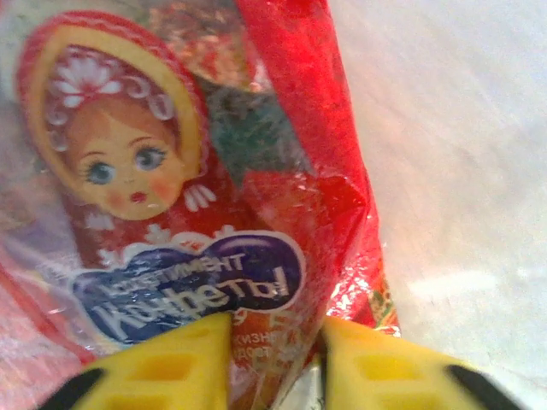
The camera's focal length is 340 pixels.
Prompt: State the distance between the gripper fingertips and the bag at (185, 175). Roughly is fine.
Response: 5 centimetres

